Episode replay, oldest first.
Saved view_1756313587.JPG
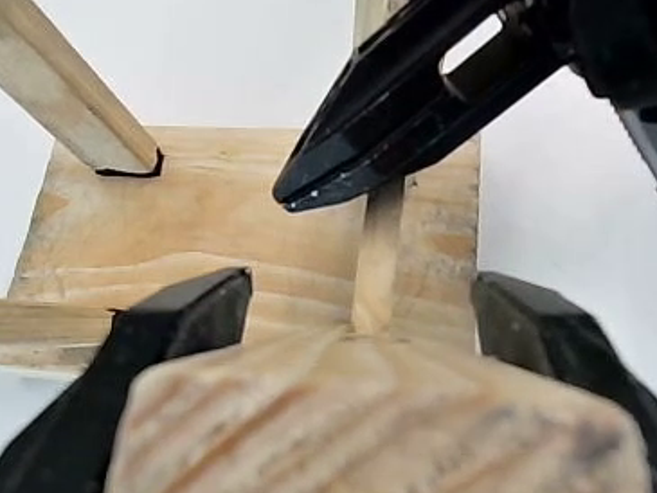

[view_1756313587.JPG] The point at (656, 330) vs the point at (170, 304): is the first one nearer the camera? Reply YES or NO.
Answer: NO.
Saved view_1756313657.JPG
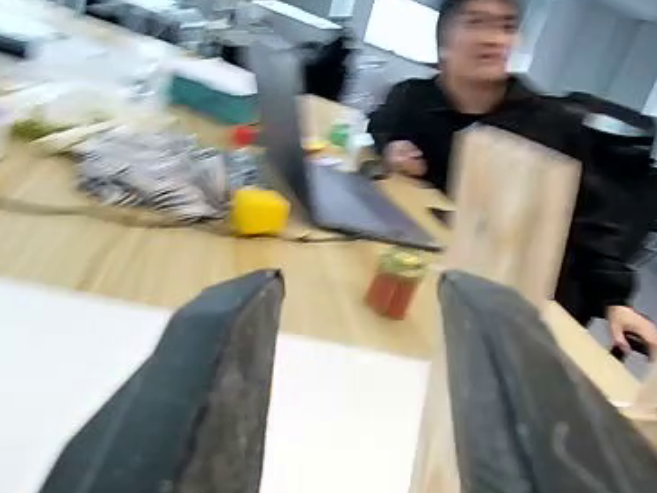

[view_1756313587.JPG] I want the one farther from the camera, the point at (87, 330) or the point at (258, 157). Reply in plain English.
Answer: The point at (258, 157) is further.
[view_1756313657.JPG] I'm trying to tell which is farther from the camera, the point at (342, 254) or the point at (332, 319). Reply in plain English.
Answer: The point at (342, 254).
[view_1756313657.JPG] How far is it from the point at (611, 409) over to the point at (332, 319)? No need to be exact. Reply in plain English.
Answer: The distance is about 48 cm.
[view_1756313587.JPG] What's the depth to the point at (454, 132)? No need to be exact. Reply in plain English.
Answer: It's about 14 cm away.
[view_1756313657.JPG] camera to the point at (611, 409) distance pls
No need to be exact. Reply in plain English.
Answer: That's 7 cm.
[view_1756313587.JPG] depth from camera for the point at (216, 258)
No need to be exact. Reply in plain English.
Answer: Somewhere near 24 cm.
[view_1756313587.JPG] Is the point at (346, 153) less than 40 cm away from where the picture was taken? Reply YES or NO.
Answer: YES.
